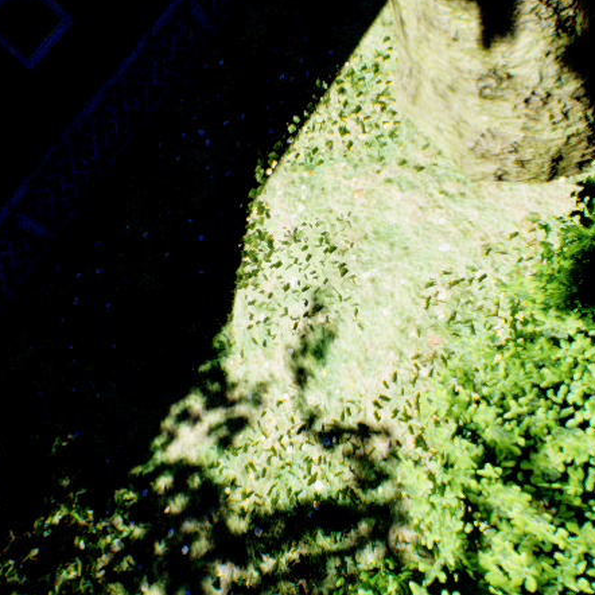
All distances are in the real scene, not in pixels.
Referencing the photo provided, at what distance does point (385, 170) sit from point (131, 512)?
471cm

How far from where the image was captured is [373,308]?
13.7ft

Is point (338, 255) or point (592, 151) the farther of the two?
point (338, 255)

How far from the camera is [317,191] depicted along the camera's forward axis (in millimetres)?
5059

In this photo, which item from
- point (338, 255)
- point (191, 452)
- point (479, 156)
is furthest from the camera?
point (191, 452)

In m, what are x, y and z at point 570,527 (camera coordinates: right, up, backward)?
(1.23, -1.03, -2.01)

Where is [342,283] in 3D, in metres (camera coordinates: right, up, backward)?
(0.46, 0.16, -4.39)

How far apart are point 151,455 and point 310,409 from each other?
2.01 meters

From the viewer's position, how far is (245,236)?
17.6 ft

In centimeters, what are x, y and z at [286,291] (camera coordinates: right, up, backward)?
(-12, 8, -468)

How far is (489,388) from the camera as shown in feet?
7.48

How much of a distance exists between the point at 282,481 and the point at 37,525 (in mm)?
3214

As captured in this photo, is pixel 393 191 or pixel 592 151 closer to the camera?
pixel 592 151

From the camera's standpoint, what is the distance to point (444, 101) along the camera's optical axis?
13.5 ft

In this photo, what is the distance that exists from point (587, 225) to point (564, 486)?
1579mm

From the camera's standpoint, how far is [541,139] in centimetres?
352

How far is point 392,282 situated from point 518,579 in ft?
8.59

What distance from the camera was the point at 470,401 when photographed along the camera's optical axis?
241cm

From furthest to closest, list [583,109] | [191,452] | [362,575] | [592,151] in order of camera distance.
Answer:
[191,452] → [592,151] → [583,109] → [362,575]

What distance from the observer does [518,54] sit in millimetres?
3200

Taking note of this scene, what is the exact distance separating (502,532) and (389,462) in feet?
6.48

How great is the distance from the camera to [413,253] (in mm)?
4220
